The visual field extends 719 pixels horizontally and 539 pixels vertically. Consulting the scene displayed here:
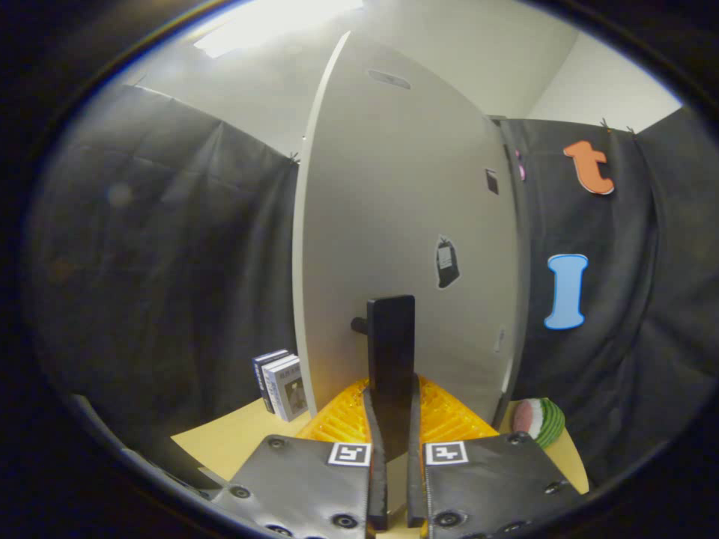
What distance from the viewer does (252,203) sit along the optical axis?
3.045 feet

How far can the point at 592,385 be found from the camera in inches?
21.23

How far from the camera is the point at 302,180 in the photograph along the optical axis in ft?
0.424

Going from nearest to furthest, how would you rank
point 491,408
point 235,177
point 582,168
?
point 491,408 → point 582,168 → point 235,177

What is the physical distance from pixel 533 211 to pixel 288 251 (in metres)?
1.029

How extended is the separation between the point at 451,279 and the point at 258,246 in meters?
0.909

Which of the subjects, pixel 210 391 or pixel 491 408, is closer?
pixel 491 408

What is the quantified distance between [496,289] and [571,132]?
0.947m

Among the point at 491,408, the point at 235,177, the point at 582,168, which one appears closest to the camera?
the point at 491,408

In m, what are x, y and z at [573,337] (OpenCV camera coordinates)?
(0.771, 0.287, 0.611)

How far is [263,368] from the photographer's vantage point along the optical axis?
2.109 ft

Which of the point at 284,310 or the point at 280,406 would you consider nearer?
the point at 280,406

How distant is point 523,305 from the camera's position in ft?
1.067

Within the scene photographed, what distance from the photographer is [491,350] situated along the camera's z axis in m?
0.276

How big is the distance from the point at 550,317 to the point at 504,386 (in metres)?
0.551

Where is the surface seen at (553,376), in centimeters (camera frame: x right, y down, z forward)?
(74.6, 49.1, 65.3)

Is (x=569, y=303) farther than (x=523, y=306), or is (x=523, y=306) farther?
(x=569, y=303)

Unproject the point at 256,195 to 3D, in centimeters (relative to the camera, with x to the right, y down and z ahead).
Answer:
(-44.8, -36.1, 94.1)

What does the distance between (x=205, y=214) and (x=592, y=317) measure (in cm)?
145.7

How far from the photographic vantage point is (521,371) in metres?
0.732

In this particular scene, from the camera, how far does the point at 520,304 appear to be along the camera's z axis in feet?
1.072

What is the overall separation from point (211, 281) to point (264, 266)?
0.260m

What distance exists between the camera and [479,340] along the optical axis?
251 mm
